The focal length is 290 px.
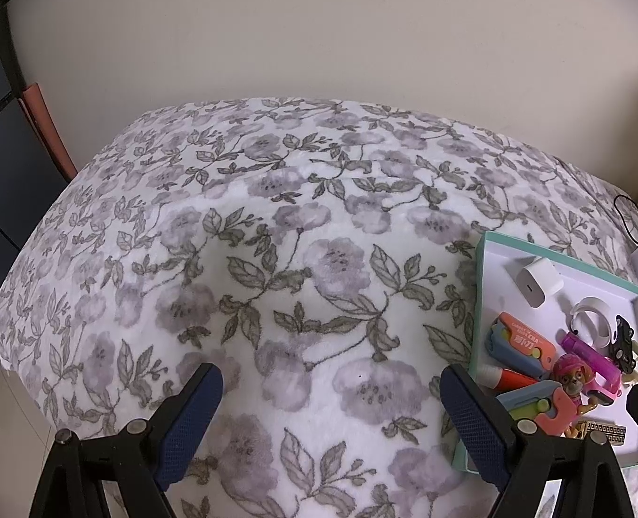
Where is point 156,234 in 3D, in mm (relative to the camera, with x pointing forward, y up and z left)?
(340, 37, 215)

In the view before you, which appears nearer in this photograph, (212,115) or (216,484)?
(216,484)

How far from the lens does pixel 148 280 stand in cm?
29.7

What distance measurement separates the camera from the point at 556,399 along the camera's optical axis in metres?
0.141

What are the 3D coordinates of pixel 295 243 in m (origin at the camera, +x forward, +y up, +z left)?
(0.309, 0.017, 0.025)

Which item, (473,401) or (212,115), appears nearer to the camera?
(473,401)

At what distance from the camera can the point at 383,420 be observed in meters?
0.199

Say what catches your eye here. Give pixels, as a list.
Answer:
- tray (481, 303)

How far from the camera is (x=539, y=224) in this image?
0.983 feet

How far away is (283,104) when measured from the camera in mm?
527

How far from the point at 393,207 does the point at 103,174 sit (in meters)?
0.586

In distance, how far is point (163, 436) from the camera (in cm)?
6.1

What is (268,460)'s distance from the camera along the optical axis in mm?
185

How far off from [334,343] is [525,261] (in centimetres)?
23.3

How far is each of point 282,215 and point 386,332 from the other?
18.0cm

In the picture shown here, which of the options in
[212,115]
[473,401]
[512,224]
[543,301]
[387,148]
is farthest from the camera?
[212,115]

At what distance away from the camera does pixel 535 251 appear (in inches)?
10.01

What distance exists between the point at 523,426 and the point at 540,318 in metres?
0.239
